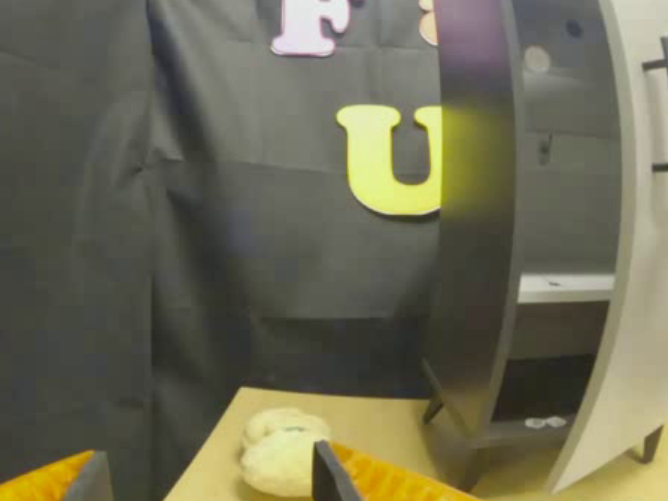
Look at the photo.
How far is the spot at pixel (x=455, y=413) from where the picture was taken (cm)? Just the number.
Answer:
63.0
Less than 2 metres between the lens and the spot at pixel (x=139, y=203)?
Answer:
yes
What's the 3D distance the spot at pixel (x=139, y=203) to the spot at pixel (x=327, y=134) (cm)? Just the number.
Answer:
53.3
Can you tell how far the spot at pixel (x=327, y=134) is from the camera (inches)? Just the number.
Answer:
48.8
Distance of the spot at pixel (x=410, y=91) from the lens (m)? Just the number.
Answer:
1.299
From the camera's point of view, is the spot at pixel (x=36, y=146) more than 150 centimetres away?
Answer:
no
